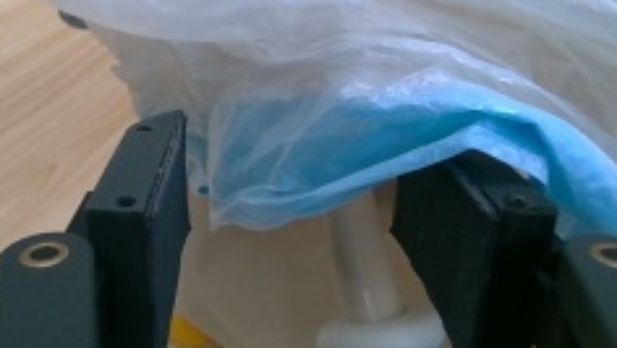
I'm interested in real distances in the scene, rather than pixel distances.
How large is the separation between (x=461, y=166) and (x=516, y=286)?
0.018 metres

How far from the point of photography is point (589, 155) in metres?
0.086

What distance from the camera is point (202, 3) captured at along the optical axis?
0.287ft

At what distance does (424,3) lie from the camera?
0.306ft

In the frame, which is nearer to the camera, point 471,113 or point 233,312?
point 471,113

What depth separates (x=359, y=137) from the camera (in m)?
0.087

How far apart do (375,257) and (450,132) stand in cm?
3.3

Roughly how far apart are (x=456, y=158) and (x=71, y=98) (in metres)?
0.398

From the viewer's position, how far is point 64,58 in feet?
1.460

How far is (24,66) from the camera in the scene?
0.426 m

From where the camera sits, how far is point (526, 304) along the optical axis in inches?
3.13

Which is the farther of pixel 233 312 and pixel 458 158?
pixel 233 312

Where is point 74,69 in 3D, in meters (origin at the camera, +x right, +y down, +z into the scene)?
(-0.192, -0.085, 0.442)

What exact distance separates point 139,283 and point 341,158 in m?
0.036

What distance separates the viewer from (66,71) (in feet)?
1.437

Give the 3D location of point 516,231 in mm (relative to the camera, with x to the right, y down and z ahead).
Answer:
(26, 7, 76)

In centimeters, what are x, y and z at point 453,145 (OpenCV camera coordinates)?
(2.0, -0.4, 8.4)

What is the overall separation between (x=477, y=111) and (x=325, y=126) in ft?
0.072

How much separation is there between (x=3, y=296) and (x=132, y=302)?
0.019m

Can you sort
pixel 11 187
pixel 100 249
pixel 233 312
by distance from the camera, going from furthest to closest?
pixel 11 187
pixel 233 312
pixel 100 249

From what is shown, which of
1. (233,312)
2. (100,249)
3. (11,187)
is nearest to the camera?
(100,249)

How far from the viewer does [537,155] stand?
86mm
